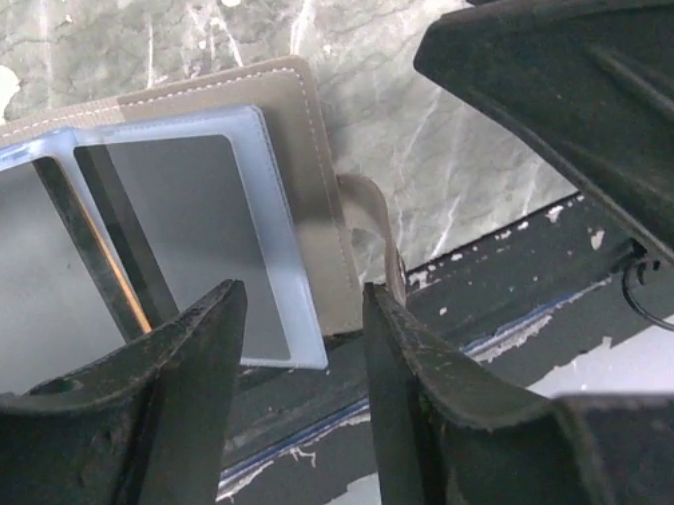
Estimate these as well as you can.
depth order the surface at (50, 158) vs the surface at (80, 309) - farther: The surface at (80, 309)
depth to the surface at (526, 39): 9.9 centimeters
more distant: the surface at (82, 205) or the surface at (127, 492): The surface at (82, 205)
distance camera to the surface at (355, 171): 21.3 centimeters
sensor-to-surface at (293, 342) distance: 18.2 centimeters
